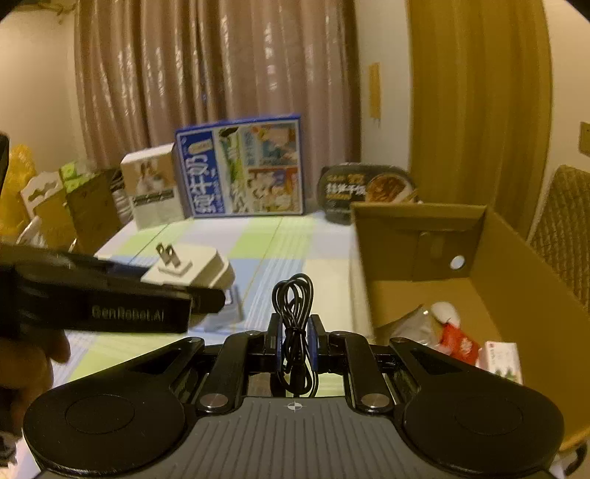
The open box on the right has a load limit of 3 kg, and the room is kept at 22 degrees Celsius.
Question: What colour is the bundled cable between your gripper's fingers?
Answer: The bundled cable is black.

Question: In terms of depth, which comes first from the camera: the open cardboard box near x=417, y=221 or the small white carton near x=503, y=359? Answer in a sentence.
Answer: Between the open cardboard box near x=417, y=221 and the small white carton near x=503, y=359, the lens is nearest to the small white carton.

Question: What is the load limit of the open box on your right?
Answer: 3 kg

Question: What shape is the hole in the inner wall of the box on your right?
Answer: Round

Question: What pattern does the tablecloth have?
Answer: The tablecloth has a checked pattern of pastel blocks.

